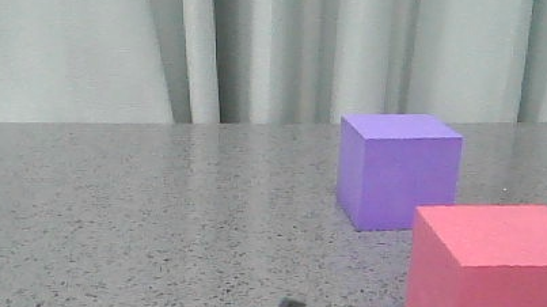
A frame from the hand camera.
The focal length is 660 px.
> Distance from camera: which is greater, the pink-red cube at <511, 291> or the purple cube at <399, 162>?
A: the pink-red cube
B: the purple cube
B: the purple cube
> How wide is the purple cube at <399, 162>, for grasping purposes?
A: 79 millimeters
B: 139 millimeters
A: 79 millimeters
